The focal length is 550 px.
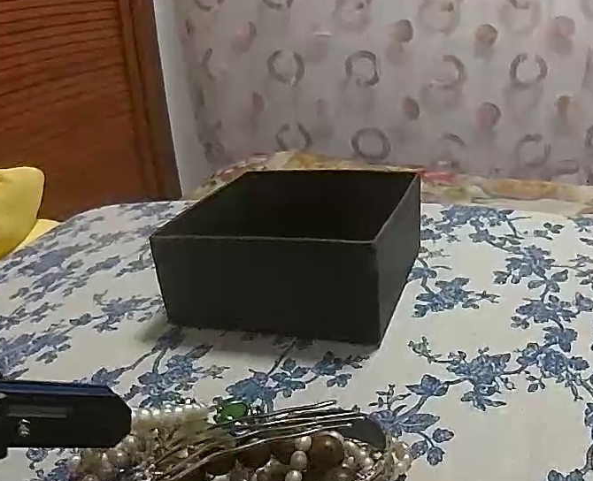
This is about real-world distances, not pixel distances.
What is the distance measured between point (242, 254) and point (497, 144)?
2016 mm

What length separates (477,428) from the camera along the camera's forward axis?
207 millimetres

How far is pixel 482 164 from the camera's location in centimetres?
212.4

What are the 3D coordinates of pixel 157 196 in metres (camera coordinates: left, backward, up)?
(0.397, -1.535, 0.136)

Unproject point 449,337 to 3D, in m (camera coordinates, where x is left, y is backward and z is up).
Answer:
(-0.079, -0.272, -0.049)

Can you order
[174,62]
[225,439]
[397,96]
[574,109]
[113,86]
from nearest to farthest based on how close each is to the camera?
[225,439] → [113,86] → [574,109] → [397,96] → [174,62]

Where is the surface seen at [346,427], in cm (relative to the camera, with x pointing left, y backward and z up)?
(-1.9, -19.7, -7.0)

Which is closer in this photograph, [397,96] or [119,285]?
[119,285]

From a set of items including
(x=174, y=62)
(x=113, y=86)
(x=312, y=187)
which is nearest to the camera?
(x=312, y=187)

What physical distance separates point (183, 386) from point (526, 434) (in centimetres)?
16.3

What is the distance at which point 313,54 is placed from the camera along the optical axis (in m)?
2.190

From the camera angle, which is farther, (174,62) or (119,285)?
(174,62)

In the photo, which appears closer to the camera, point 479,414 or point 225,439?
point 225,439

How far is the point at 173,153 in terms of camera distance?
2441mm

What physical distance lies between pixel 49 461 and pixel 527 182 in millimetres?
1399

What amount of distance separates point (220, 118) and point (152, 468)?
2.364 metres

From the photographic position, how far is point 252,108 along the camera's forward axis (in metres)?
2.364

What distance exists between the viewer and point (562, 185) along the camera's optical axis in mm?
1345

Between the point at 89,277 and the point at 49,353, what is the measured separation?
110mm

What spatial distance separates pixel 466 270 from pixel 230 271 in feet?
0.510

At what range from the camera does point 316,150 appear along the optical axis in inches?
92.40

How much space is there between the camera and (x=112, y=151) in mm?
1350

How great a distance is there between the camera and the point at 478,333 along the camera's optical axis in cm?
27.3
